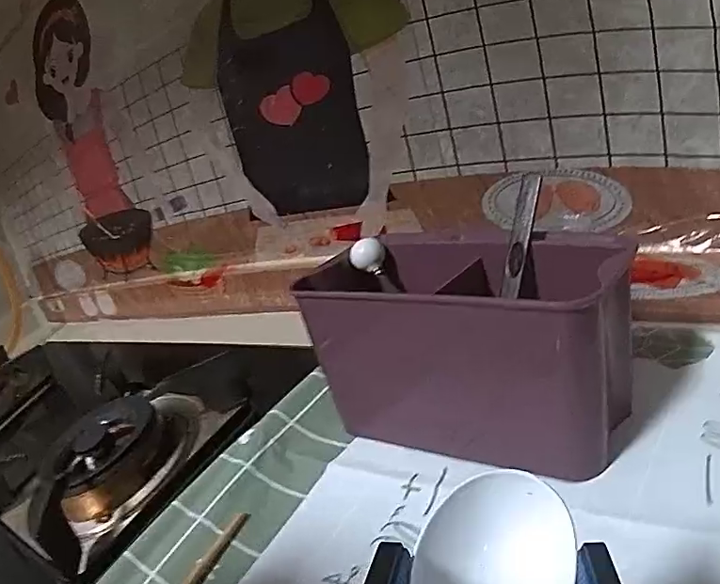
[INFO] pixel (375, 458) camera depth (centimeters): 34.9
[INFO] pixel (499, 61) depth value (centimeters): 39.6
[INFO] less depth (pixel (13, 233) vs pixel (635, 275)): pixel (635, 275)
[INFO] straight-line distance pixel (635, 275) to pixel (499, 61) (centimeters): 18.8
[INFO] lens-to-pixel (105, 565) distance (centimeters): 32.1
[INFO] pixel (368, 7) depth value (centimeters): 43.3
